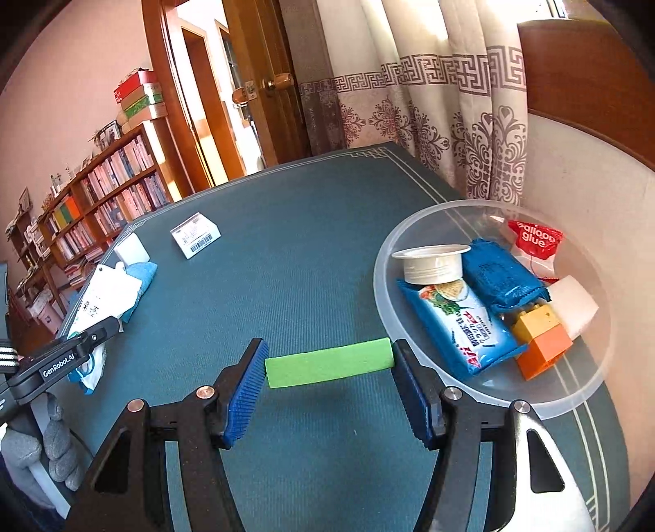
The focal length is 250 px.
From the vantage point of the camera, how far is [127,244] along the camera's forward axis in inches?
12.45

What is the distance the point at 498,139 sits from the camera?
0.637ft

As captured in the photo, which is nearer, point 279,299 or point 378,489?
point 378,489

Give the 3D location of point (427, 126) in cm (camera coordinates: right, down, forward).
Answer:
(15.1, -22.9, 31.1)

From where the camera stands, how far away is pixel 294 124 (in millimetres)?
755

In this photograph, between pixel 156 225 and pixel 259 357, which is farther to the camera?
pixel 156 225

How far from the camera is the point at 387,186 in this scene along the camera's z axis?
1.190 feet

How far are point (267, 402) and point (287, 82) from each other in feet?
2.349

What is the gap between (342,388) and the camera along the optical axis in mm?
161

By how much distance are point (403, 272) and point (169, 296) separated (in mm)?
278

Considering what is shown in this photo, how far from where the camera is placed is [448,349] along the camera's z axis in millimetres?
144

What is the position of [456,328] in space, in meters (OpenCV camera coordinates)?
(0.085, 0.034, 0.149)

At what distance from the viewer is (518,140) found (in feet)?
0.570

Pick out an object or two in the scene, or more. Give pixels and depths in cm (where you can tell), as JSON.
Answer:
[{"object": "green block", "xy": [330, 365], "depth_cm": 10.9}, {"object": "box", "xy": [195, 235], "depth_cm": 33.1}, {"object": "clear plastic bowl", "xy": [483, 389]}]

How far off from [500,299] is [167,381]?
0.932ft

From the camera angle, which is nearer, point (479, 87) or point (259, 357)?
point (259, 357)

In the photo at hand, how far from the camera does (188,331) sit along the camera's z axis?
0.748 ft

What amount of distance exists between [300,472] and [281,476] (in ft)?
0.042
